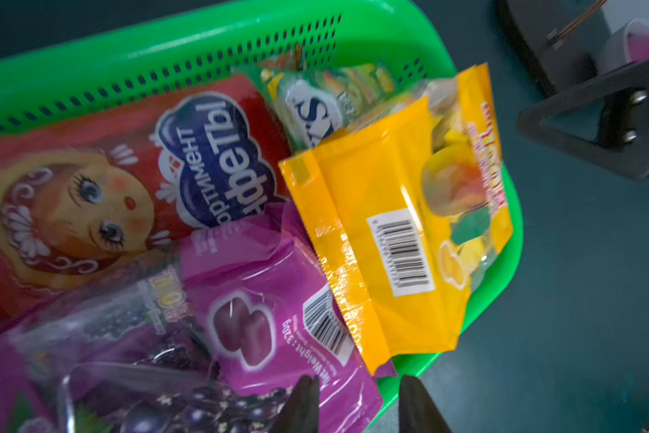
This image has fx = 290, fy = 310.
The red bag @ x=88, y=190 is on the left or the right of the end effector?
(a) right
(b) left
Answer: (b)
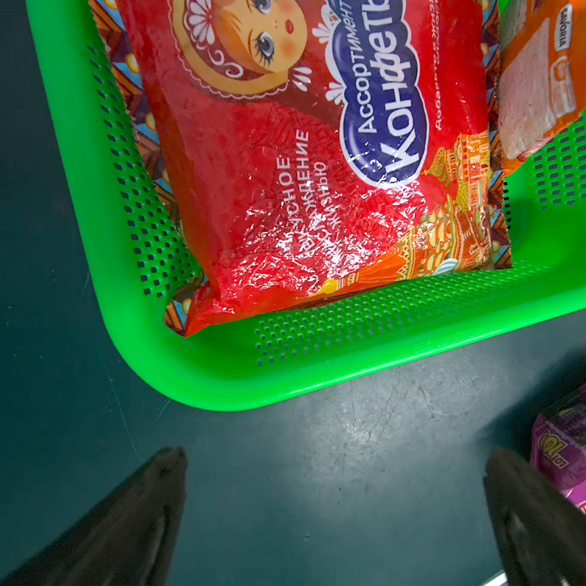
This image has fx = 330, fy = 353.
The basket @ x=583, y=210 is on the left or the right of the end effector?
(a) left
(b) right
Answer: (b)
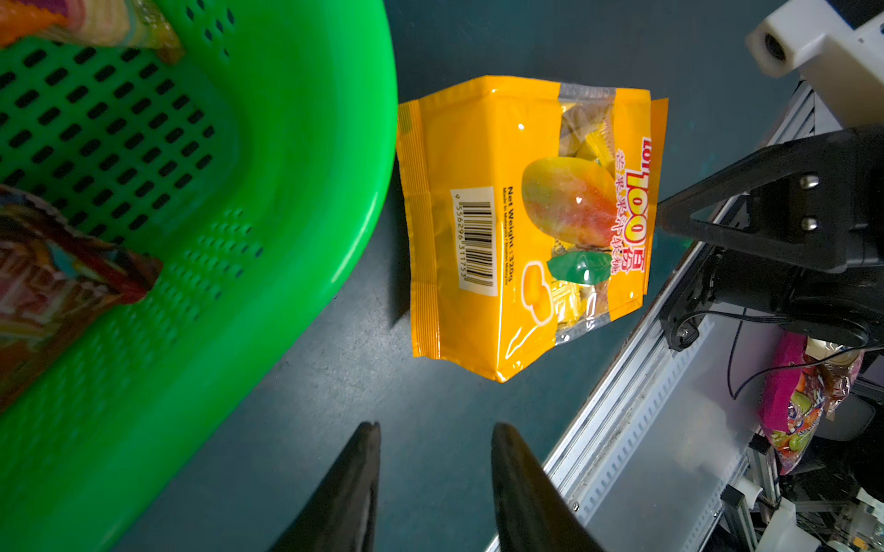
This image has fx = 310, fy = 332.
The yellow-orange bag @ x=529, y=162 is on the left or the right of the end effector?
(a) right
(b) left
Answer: (a)
